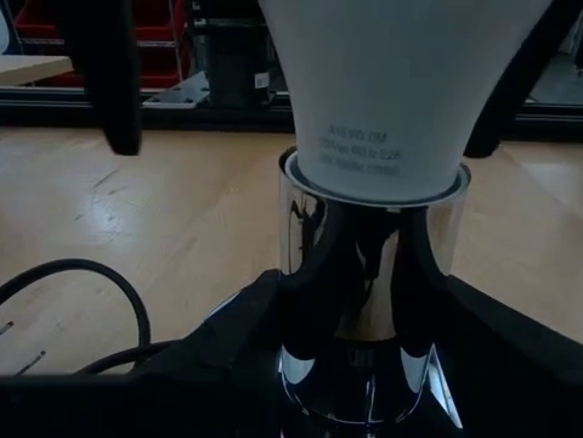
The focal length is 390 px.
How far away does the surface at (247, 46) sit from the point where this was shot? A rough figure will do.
approx. 15 inches
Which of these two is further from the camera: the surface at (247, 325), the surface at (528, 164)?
the surface at (528, 164)
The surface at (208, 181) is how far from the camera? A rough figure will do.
approx. 12 inches
